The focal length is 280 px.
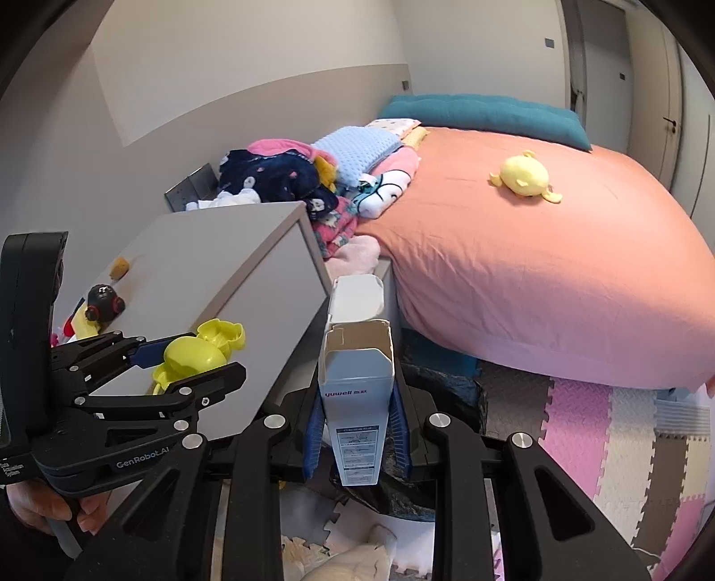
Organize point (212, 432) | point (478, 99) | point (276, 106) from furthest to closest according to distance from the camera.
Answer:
point (478, 99)
point (276, 106)
point (212, 432)

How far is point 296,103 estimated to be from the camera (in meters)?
0.873

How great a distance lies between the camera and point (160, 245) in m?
0.392

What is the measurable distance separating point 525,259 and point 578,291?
17.0cm

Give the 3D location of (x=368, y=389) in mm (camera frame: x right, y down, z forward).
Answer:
(4, 32, 96)

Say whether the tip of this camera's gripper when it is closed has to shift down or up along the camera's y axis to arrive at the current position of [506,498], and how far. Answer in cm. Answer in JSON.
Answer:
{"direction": "down", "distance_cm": 1.7}

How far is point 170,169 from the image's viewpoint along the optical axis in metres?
0.534

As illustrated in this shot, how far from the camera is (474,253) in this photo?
0.642 metres

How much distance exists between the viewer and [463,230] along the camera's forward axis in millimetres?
685

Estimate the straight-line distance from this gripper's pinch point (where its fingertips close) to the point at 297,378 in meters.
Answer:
0.434

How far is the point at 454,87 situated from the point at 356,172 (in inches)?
82.90

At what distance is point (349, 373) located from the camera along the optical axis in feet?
0.309

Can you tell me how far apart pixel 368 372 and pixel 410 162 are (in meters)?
0.997

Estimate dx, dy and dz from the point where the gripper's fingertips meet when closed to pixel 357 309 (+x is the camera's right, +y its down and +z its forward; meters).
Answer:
(-0.001, -0.033, -0.010)

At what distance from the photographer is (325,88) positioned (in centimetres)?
99.5

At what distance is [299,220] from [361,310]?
273mm

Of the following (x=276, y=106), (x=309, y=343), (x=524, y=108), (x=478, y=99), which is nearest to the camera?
(x=309, y=343)

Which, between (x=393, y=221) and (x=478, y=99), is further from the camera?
(x=478, y=99)

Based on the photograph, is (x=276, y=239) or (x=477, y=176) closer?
(x=276, y=239)

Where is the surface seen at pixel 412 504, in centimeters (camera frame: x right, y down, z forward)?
(12.4, 45.6, 48.2)

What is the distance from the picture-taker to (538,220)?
66.3 cm

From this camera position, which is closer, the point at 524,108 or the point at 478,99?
the point at 524,108

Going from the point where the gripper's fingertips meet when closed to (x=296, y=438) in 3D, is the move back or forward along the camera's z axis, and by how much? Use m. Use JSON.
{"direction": "back", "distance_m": 0.057}

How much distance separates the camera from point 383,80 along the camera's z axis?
146.2cm

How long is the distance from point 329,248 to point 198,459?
2.077 ft

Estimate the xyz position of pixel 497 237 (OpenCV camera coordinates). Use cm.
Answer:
(37.1, -16.9, 64.6)

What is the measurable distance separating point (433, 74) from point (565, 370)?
101.29 inches
